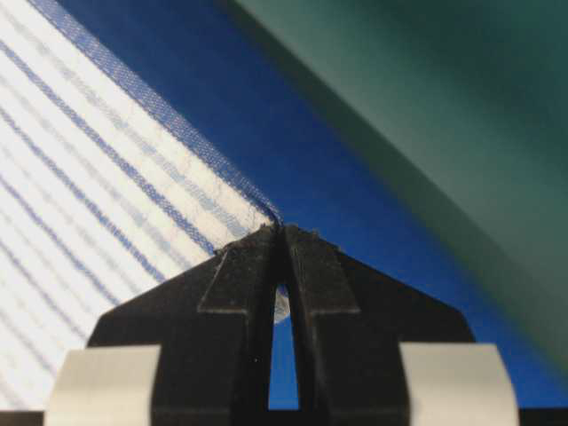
The distance between the camera and point 276,112 comes out to 26 cm.
